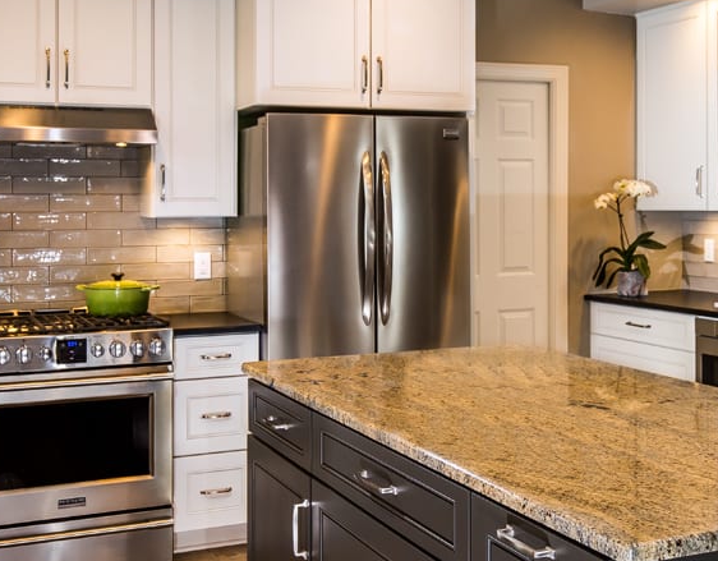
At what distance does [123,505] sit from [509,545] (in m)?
2.81

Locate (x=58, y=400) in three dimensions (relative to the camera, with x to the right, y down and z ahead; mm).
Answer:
(-1129, 452, 4311)

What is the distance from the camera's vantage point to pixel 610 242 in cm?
576

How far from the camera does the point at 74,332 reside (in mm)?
4289

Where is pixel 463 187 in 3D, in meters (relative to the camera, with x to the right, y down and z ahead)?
(0.45, -0.41, 4.79)

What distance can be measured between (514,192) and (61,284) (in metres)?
2.21

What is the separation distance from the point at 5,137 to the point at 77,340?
2.73ft

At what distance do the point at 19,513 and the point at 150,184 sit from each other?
1436 millimetres

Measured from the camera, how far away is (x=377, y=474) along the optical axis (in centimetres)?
248

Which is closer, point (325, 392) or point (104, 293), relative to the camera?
point (325, 392)

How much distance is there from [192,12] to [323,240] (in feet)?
3.69

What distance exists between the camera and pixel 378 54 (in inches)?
186

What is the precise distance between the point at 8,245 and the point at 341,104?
1530 mm

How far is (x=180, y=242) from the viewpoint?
16.7 feet

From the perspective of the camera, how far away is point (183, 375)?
4537 mm

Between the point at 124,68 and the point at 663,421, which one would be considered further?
the point at 124,68

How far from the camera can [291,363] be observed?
11.2 feet

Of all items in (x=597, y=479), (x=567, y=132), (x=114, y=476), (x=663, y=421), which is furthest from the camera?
(x=567, y=132)

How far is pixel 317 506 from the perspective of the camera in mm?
2863

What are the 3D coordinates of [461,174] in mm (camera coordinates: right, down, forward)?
(447, -461, 4789)

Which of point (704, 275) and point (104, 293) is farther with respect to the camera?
point (704, 275)

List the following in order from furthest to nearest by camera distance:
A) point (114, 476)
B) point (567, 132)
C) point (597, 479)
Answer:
point (567, 132) → point (114, 476) → point (597, 479)

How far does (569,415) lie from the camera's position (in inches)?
99.6
